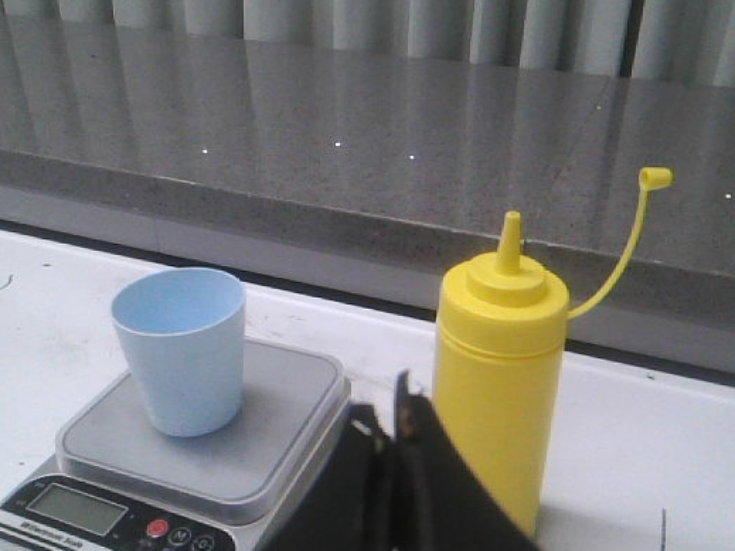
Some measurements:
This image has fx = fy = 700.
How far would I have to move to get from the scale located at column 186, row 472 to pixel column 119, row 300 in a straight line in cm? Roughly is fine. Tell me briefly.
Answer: Somewhere around 11 cm.
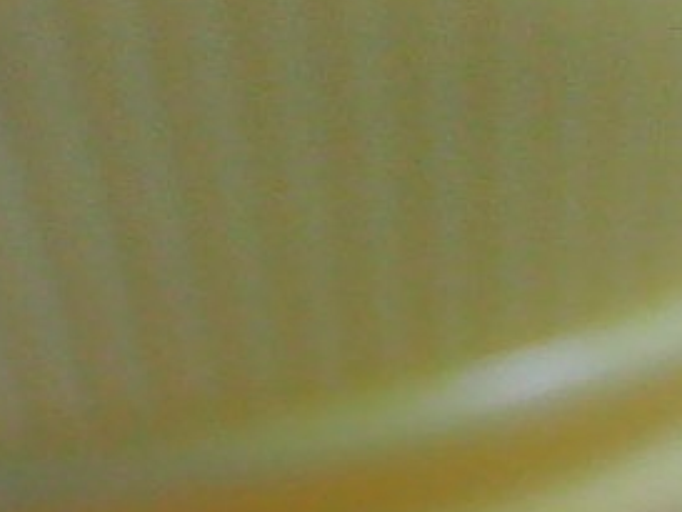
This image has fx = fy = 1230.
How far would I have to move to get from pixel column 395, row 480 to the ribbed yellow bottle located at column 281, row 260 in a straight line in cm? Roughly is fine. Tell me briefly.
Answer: Somewhere around 2 cm.
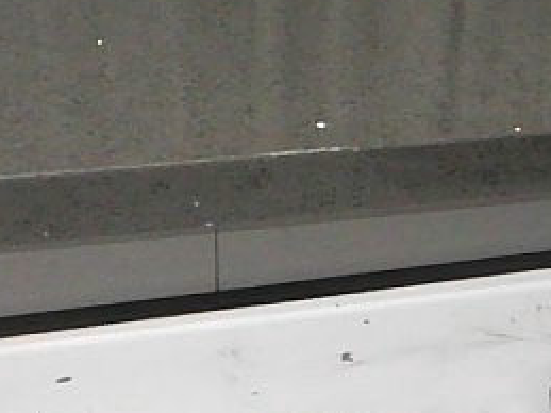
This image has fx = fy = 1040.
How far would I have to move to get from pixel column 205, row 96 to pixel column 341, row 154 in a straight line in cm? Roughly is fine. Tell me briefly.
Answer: Somewhere around 10 cm.
